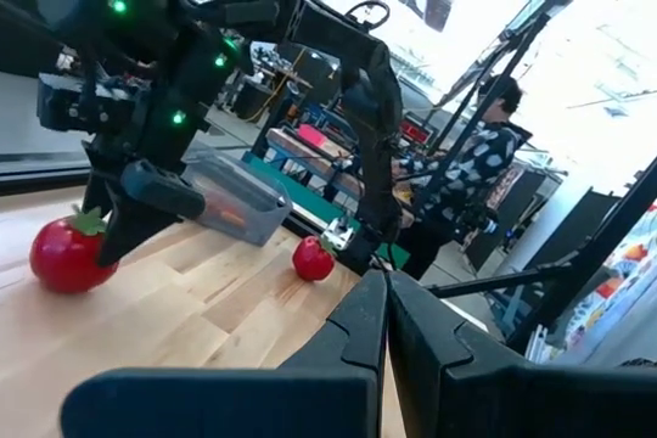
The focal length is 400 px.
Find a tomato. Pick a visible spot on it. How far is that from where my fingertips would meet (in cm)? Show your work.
Where the fingertips would meet: at (389, 291), depth ≈ 11.0 cm
Tomato: at (67, 271), depth ≈ 32.8 cm
Ahead = object depth − fingertip depth = 32.8 − 11.0 = 21.8 cm
Right of the fingertips ≈ -25.0 cm
Down from the fingertips ≈ 2.3 cm
Distance = √(ahead² + right² + down²) = √(21.8² + (-25.0)² + 2.3²) = 33.2 cm
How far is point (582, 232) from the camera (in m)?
3.593
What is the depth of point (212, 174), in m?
0.758
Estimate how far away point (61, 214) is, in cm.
42.9
